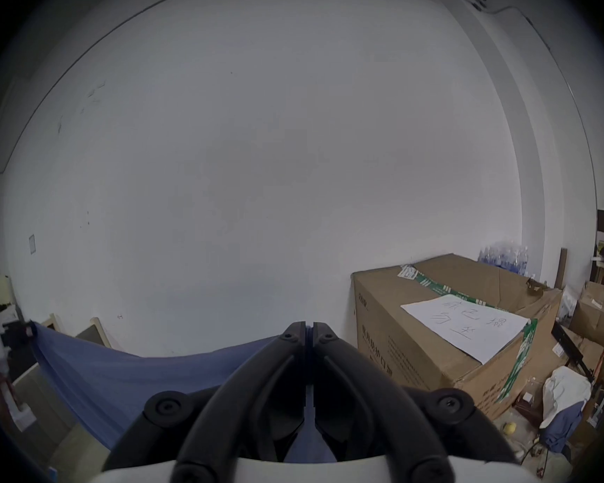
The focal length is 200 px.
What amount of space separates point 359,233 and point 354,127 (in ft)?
1.461

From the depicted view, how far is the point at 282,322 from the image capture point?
31.81 inches

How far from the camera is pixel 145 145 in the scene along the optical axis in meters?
0.662

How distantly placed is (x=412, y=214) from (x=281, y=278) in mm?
626

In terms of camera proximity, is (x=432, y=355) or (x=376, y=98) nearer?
(x=432, y=355)

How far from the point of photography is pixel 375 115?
28.21 inches

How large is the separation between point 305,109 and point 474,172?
3.122 ft

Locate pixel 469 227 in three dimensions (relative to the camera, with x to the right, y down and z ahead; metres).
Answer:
(0.892, -0.076, 0.815)

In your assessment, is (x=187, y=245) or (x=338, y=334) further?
(x=338, y=334)

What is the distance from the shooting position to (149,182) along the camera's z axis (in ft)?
2.263

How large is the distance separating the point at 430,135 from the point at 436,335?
889 millimetres

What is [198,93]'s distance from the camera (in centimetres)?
65.1

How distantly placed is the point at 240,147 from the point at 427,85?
101.7 centimetres

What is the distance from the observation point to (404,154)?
29.42 inches

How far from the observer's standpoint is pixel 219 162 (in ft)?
2.320

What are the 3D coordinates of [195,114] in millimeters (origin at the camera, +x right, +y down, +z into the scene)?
(-461, -545, 667)

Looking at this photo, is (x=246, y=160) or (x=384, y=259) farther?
(x=384, y=259)

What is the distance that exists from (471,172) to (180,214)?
144.9 centimetres

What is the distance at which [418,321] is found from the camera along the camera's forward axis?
0.398m

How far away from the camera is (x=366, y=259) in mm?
797

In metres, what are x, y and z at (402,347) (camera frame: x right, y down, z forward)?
(0.235, 0.250, 0.387)
